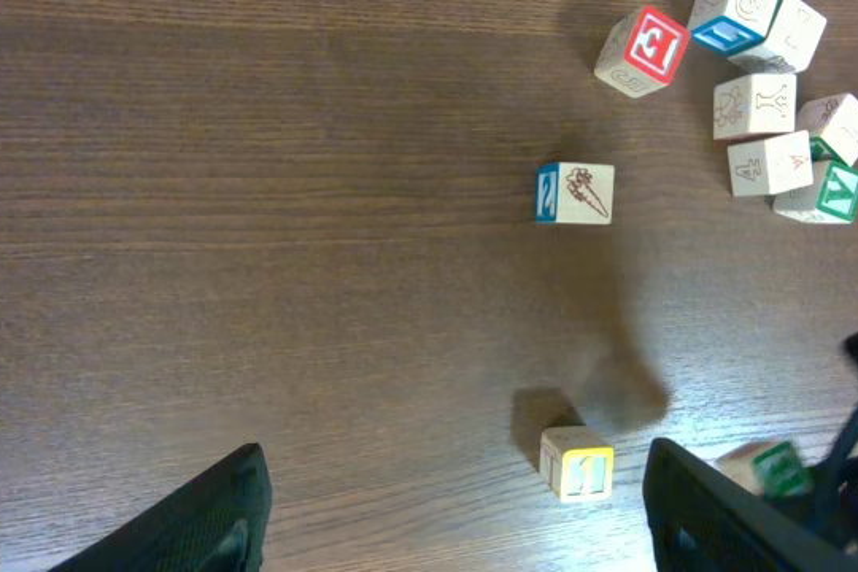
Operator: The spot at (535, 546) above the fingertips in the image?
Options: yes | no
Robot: no
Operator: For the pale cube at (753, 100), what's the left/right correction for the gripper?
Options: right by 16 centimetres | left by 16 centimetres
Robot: right by 16 centimetres
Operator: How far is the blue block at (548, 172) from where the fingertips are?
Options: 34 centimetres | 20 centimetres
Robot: 20 centimetres
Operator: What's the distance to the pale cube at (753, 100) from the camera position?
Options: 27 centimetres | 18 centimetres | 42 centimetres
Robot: 27 centimetres
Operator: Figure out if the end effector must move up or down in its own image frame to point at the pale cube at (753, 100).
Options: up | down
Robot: up
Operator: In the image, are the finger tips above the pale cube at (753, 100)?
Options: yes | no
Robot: no
